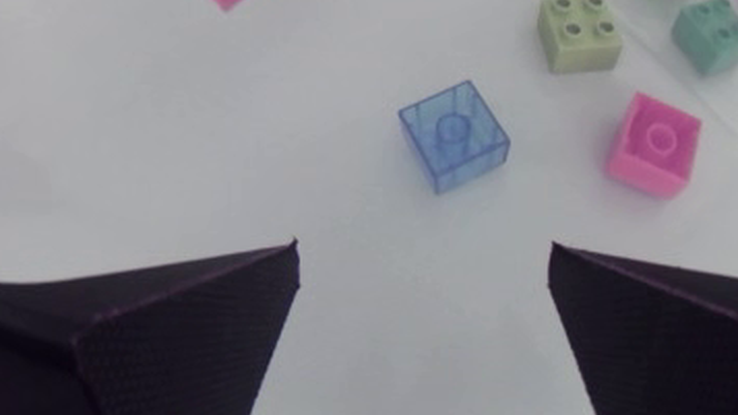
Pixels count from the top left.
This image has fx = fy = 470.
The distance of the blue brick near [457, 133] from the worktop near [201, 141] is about 12 cm.
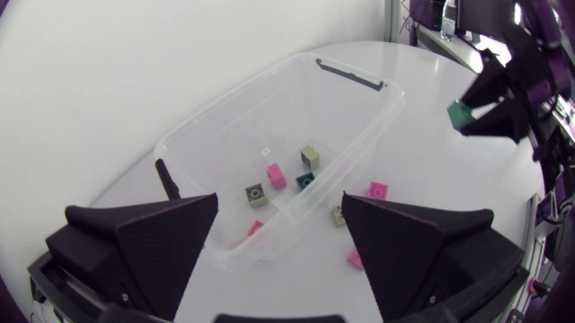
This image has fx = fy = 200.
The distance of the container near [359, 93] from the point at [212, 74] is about 42 cm.
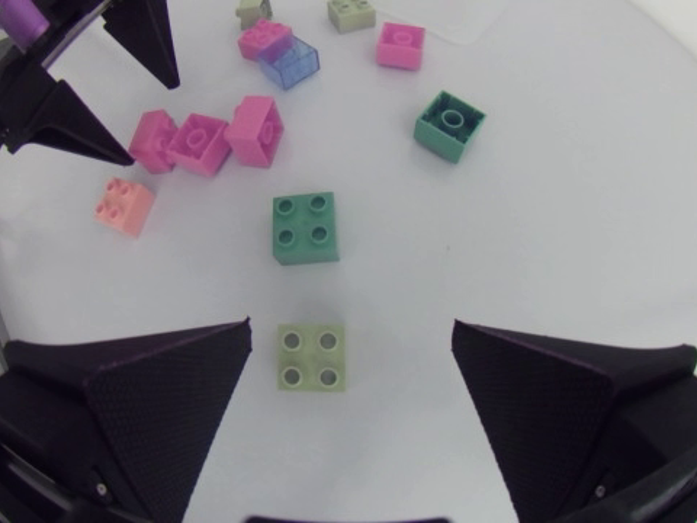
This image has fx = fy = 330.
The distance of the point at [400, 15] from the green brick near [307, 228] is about 22 cm.
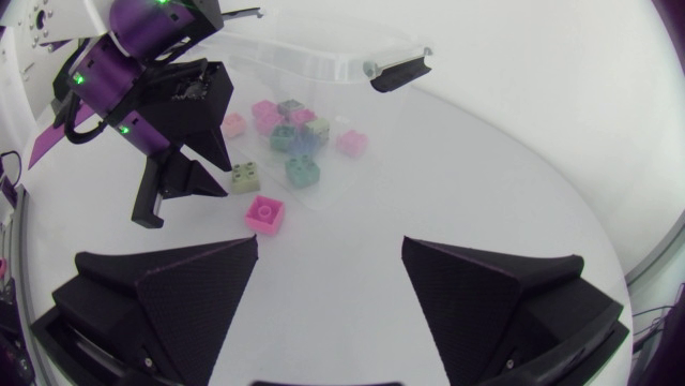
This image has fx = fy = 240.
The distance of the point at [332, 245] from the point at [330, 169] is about 11 cm.
